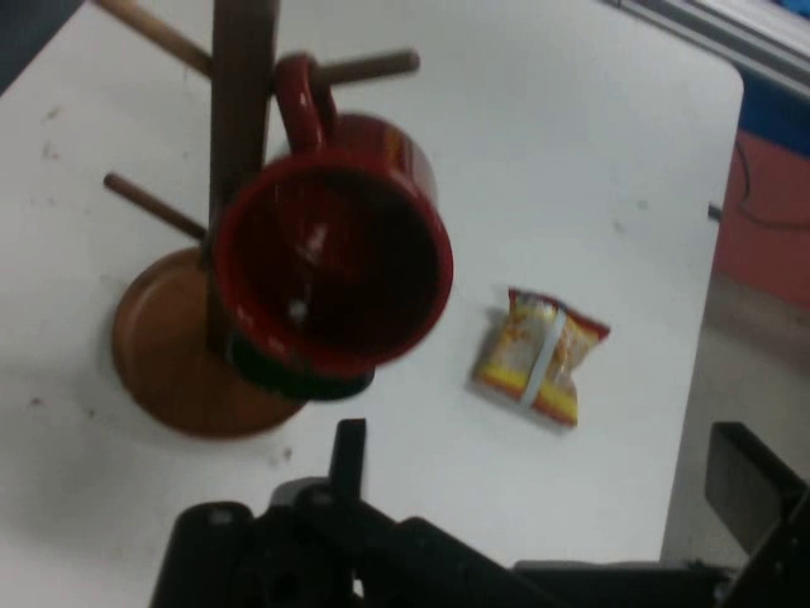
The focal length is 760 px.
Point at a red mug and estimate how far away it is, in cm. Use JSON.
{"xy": [333, 253], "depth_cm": 37.1}
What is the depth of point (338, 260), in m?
0.37
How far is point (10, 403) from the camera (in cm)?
48.3
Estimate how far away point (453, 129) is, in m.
0.67
